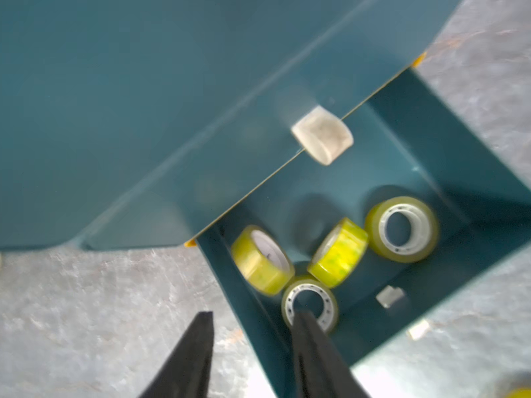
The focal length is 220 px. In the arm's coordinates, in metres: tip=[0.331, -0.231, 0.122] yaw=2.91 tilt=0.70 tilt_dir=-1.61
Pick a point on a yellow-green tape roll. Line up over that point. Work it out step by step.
Yellow-green tape roll: at (342, 247)
Where the gripper would land: (268, 283)
Gap right in the image ≈ 0.054 m
Gap up in the image ≈ 0.029 m
Image right, in the arm's axes = (cos(yaw), sin(yaw)) = (cos(2.91), sin(2.91)) = (-0.973, 0.230)
Image up, in the arm's axes = (-sin(yaw), cos(yaw)) = (-0.230, -0.973)
Move = gap right · image right + gap up · image up = 0.054 · (-0.973, 0.230) + 0.029 · (-0.230, -0.973) = (-0.059, -0.016) m
New position = tip + move = (0.331, -0.231) + (-0.059, -0.016) = (0.272, -0.247) m
Length of the move = √((-0.059)² + (-0.016)²) = 0.061 m
Already lined up (within 0.02 m)? 0.061 ≥ 0.02, so no
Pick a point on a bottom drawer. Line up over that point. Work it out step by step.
Bottom drawer: at (416, 154)
Where the gripper would land: (268, 283)
Gap right in the image ≈ 0.125 m
Gap up in the image ≈ 0.100 m
Image right, in the arm's axes = (cos(yaw), sin(yaw)) = (cos(2.91), sin(2.91)) = (-0.973, 0.230)
Image up, in the arm's axes = (-sin(yaw), cos(yaw)) = (-0.230, -0.973)
Move = gap right · image right + gap up · image up = 0.125 · (-0.973, 0.230) + 0.100 · (-0.230, -0.973) = (-0.145, -0.069) m
New position = tip + move = (0.331, -0.231) + (-0.145, -0.069) = (0.186, -0.300) m
Length of the move = √((-0.145)² + (-0.069)²) = 0.161 m
Already lined up (within 0.02 m)? 0.161 ≥ 0.02, so no
